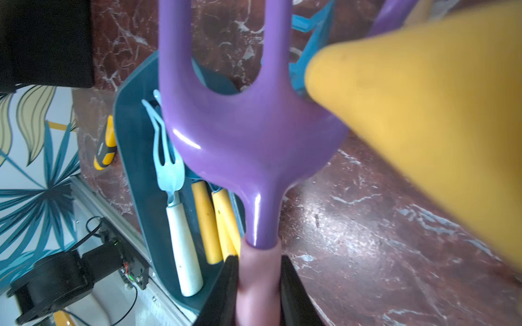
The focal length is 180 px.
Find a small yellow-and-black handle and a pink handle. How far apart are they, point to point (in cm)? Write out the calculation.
Small yellow-and-black handle: at (106, 152), depth ≈ 36.0 cm
Pink handle: at (258, 300), depth ≈ 7.0 cm
Offset across the image ≈ 30.2 cm
Depth offset = 36.0 − 7.0 = 29.0 cm
Straight-line distance = √(offset across the image² + depth offset²) = √(30.2² + 29.0²) = 41.9 cm
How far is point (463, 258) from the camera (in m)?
0.131
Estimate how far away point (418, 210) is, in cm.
13.9
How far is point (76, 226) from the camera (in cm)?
61.3
